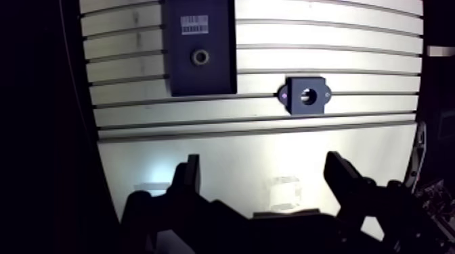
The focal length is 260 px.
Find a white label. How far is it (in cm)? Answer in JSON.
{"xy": [195, 23], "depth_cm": 45.9}
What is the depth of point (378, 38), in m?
0.48
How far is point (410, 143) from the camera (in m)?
0.56
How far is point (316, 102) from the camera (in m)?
0.50
